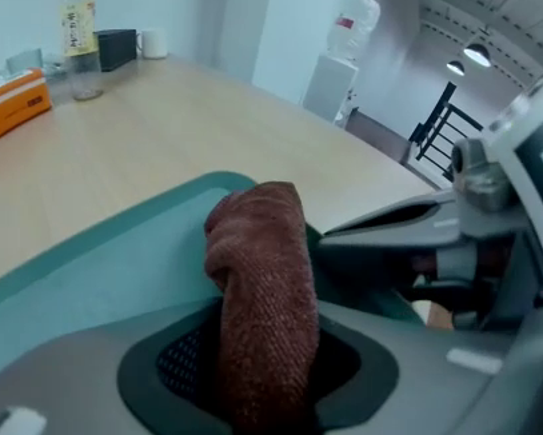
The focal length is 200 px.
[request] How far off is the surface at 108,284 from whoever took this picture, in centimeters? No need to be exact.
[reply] 11 centimeters.
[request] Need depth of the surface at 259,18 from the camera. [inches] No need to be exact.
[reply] 24 inches.
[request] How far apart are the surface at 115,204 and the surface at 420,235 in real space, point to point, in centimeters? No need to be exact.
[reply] 22 centimeters.
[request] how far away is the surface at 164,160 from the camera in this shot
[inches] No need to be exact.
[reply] 8 inches.
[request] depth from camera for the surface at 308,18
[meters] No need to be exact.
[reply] 0.75 meters.
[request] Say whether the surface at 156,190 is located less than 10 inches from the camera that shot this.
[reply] Yes.
